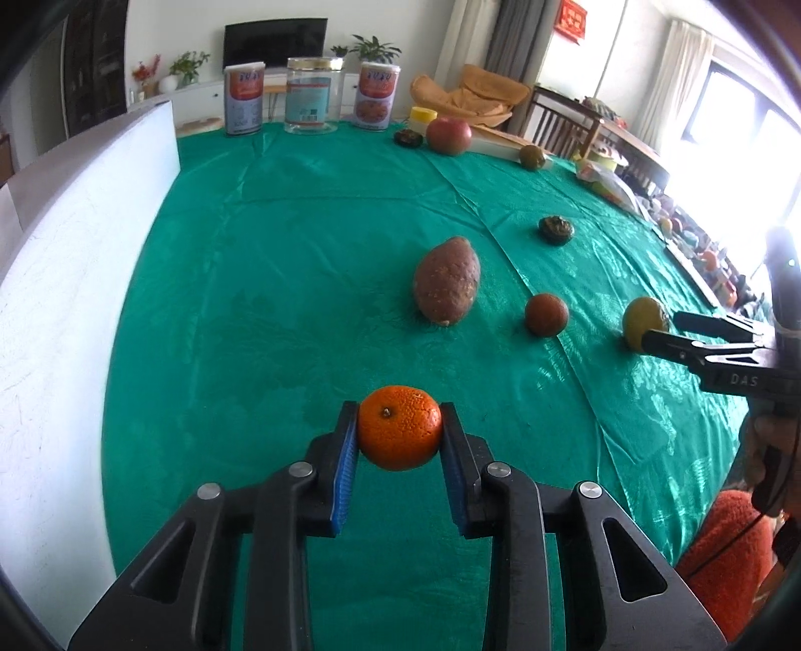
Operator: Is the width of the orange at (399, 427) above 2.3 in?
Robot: No
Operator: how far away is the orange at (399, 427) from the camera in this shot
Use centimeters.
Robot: Its depth is about 10.0 cm.
